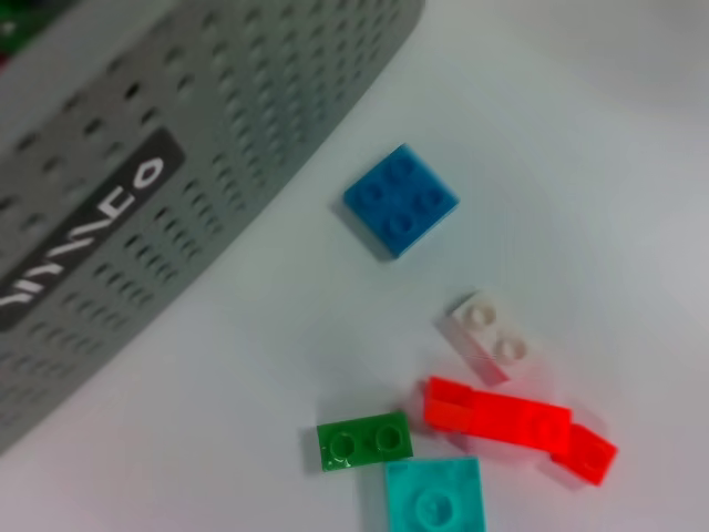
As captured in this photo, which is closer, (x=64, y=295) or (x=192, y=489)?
(x=64, y=295)

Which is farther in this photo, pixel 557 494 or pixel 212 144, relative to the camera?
pixel 557 494

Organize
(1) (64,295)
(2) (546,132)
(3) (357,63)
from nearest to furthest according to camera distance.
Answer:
1. (1) (64,295)
2. (3) (357,63)
3. (2) (546,132)

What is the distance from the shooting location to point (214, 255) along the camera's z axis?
0.23 metres

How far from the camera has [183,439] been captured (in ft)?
0.77

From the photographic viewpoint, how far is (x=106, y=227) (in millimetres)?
151

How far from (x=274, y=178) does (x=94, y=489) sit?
12.1cm

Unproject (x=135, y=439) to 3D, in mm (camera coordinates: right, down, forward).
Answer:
(-73, 59, 235)

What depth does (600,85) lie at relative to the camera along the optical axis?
27.3cm

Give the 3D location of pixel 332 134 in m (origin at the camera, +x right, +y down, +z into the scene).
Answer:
(-0.005, -0.053, 0.264)

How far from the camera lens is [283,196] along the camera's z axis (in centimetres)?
25.7

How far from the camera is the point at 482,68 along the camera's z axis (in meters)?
0.27

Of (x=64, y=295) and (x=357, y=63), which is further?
(x=357, y=63)

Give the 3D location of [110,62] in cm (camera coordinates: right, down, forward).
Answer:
(-3.6, -3.2, 10.4)

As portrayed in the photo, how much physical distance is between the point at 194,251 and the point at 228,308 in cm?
4.3

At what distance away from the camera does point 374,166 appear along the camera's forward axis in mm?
251

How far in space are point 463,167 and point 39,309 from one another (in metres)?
0.17

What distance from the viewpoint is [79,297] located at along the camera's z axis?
16.6cm

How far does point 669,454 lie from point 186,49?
21.3 cm

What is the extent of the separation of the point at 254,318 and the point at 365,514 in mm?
78

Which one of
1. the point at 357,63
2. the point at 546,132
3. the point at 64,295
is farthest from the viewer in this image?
the point at 546,132

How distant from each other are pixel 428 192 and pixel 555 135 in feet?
0.20

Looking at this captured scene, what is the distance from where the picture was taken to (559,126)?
0.27 metres
